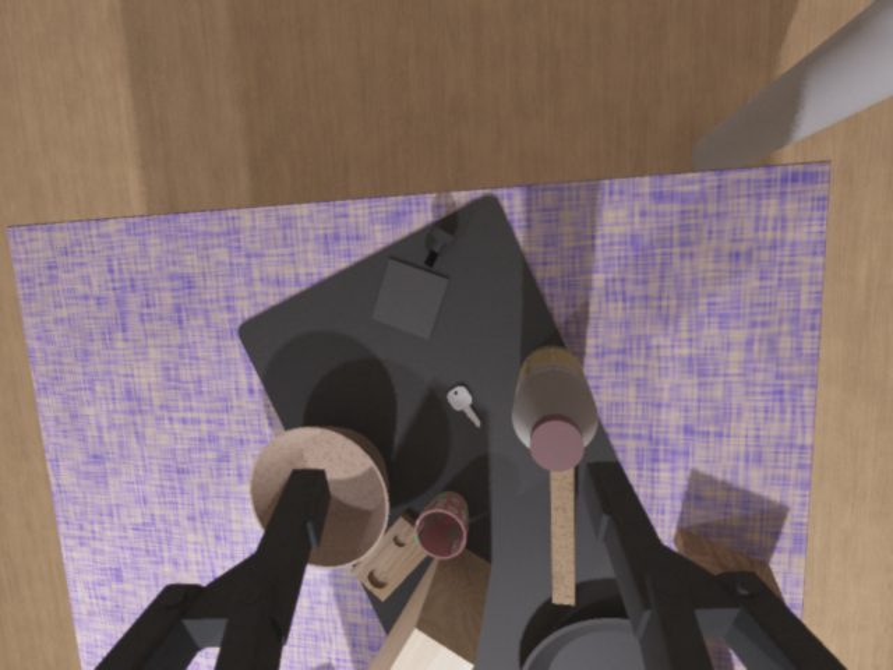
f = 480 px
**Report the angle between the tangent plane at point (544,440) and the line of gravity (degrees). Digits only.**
90

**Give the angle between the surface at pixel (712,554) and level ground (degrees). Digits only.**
76

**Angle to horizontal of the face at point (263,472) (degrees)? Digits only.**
73

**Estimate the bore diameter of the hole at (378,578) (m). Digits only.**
0.023

